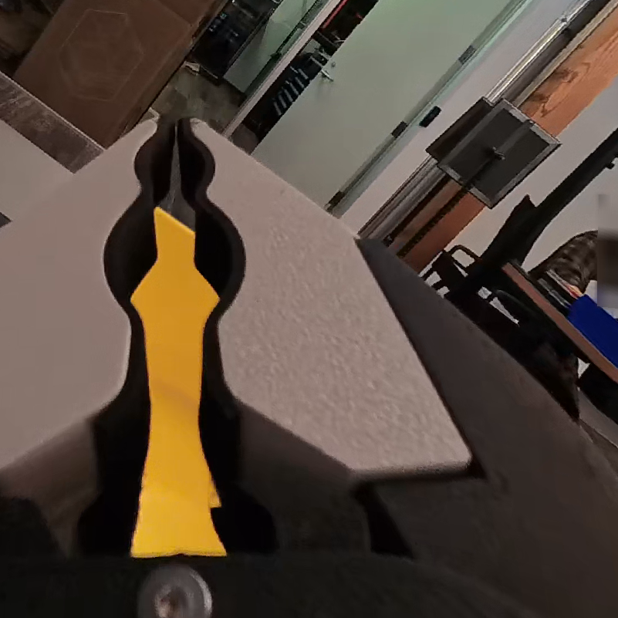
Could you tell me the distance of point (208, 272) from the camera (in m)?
0.107

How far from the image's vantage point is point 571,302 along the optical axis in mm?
2397

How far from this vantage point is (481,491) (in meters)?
0.072

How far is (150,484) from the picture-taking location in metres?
0.369

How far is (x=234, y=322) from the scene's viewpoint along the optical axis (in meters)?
0.083

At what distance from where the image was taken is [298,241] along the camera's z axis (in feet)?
0.316

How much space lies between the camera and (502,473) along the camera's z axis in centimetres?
7.4
